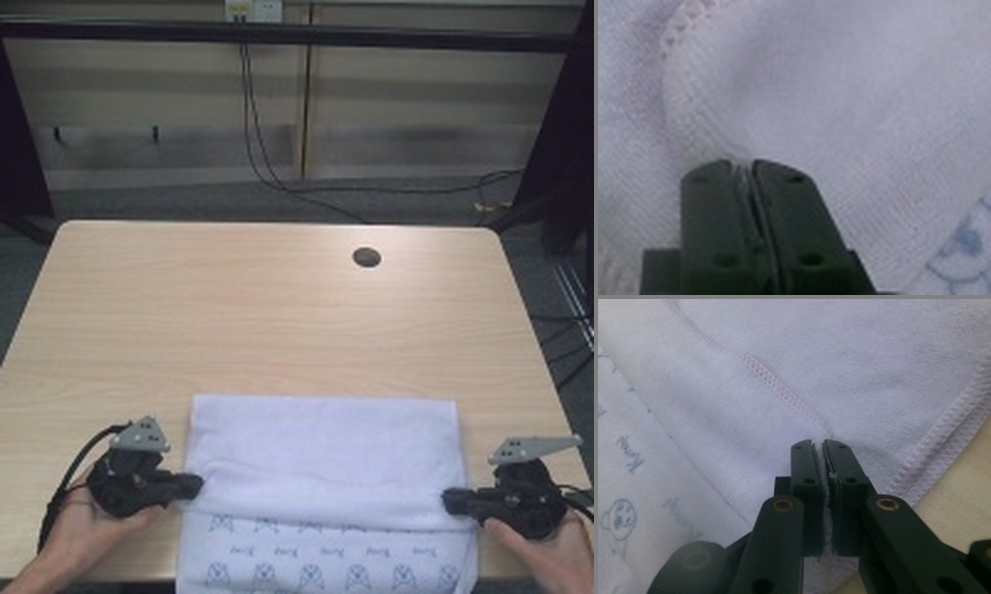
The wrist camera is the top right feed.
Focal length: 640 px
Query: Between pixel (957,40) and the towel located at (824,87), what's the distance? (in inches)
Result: 1.9 in
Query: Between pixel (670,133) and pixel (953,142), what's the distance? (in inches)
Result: 2.9 in
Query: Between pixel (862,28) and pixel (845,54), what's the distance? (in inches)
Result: 0.4 in
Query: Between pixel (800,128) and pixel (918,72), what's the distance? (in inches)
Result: 1.8 in
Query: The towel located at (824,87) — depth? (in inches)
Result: 6.2 in
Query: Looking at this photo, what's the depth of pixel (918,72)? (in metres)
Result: 0.174 m
